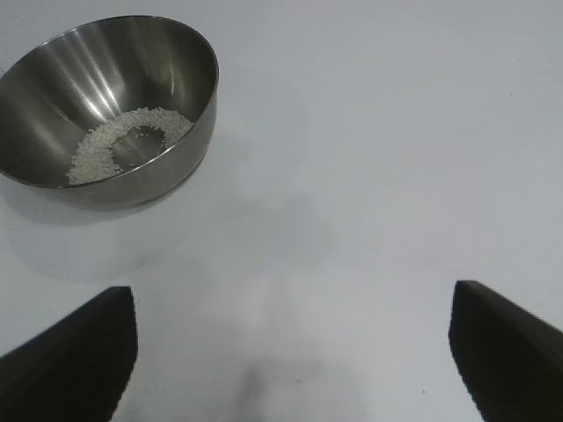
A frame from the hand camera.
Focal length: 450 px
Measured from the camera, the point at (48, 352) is 8.6 cm away.
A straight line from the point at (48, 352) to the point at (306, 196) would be 34.0 cm long.
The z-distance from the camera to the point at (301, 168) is 43.9 cm.
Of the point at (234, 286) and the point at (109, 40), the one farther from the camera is the point at (109, 40).
